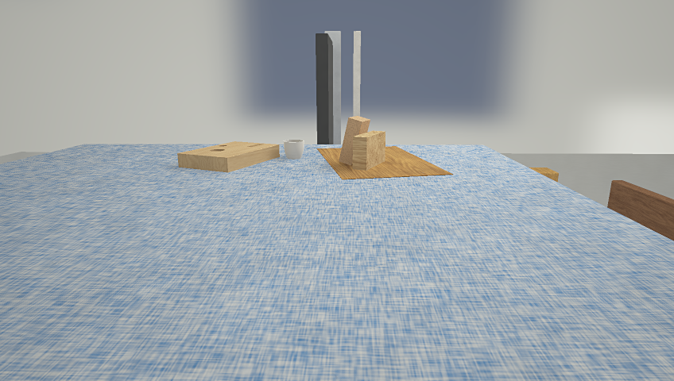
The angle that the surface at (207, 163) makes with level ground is 90 deg.
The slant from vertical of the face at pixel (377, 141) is 0 deg.
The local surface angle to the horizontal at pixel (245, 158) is 89 deg.
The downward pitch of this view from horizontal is 15 deg.
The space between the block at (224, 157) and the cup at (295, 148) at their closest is 1.7 centimetres.
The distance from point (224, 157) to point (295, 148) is 19.1 centimetres.
